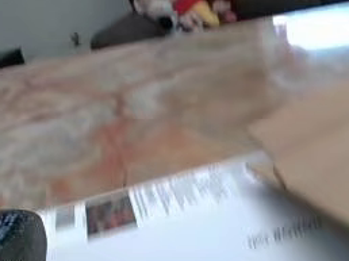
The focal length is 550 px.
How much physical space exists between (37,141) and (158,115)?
12.5 cm

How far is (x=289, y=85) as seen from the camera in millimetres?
532

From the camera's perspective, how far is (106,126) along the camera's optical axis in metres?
0.542

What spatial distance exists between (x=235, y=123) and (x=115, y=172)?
0.113 metres

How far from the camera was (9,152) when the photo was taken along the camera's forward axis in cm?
53.8

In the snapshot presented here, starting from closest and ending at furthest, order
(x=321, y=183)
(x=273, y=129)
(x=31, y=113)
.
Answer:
(x=321, y=183) < (x=273, y=129) < (x=31, y=113)

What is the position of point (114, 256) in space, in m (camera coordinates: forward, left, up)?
(0.289, 0.032, -0.067)

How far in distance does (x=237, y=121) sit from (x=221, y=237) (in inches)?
7.99

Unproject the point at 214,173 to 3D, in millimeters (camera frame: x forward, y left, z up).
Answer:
(353, -26, -28)

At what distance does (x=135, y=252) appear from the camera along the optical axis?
29.0cm

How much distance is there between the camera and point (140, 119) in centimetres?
54.1

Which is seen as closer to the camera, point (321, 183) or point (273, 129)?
point (321, 183)

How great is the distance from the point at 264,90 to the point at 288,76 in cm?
3.9

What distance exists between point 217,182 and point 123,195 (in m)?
0.059

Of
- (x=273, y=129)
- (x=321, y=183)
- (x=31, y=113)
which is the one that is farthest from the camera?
(x=31, y=113)

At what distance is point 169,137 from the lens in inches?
18.95

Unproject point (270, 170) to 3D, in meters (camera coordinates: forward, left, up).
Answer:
(0.311, -0.054, -0.023)

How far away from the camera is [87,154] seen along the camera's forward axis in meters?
0.485

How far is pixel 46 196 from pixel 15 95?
349 mm

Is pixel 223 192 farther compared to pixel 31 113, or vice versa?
pixel 31 113

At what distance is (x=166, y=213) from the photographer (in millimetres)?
319

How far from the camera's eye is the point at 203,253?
0.280m
